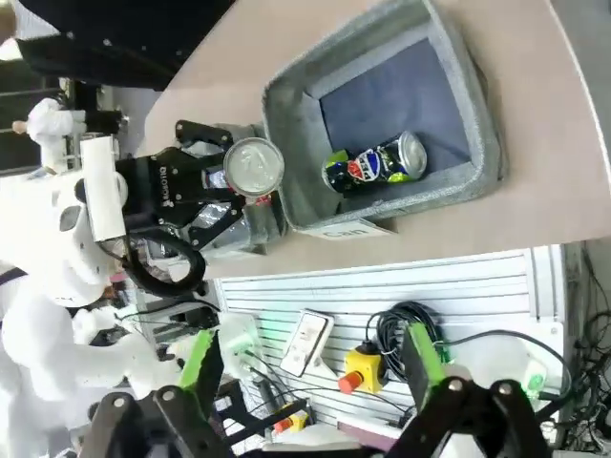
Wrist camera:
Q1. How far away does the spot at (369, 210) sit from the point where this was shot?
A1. 14.8in.

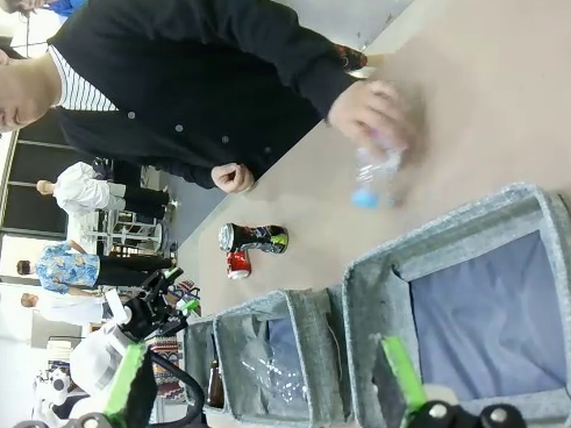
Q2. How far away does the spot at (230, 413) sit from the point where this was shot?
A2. 29.8in.

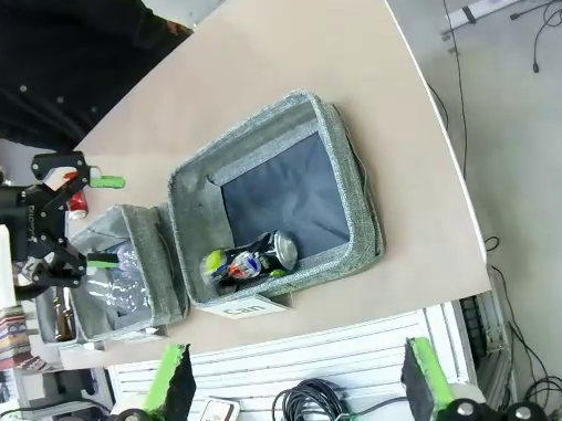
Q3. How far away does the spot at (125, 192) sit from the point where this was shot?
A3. 33.3in.

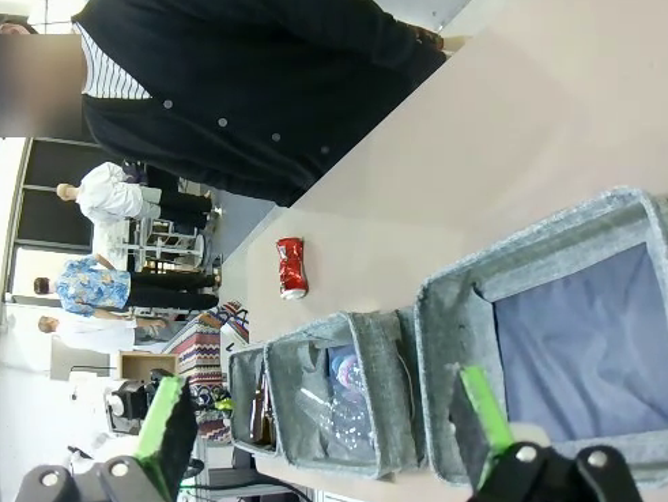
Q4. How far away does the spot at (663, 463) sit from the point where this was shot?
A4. 12.3in.

